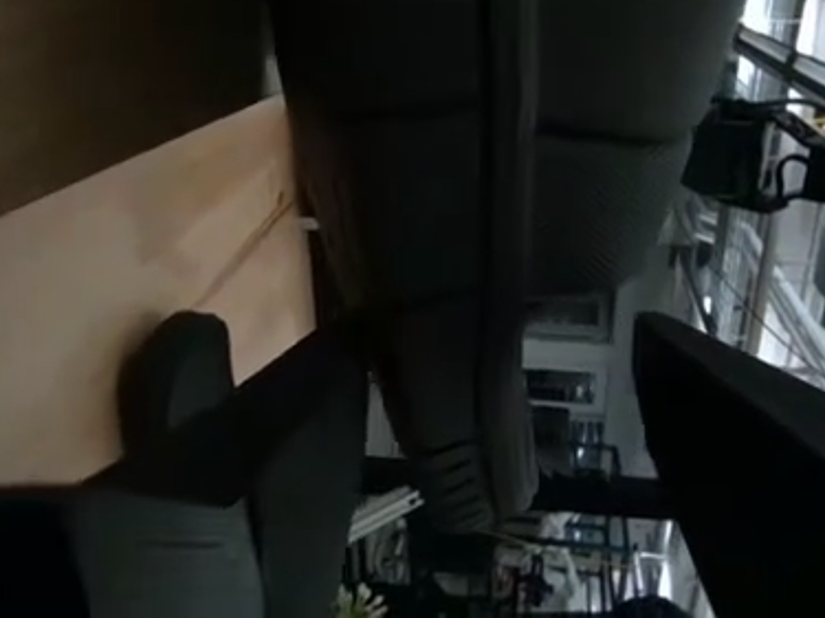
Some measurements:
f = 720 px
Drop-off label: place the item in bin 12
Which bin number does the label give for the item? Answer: Bin 12
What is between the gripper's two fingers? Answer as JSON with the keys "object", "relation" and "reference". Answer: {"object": "large dark ridged object", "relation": "between", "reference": "gripper fingers"}
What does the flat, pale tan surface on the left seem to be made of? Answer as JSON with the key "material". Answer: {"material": "wood"}
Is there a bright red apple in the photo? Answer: No, there isn't.
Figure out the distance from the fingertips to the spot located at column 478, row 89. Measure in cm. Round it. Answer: The separation between the fingertips and the spot located at column 478, row 89 measures 4 cm.
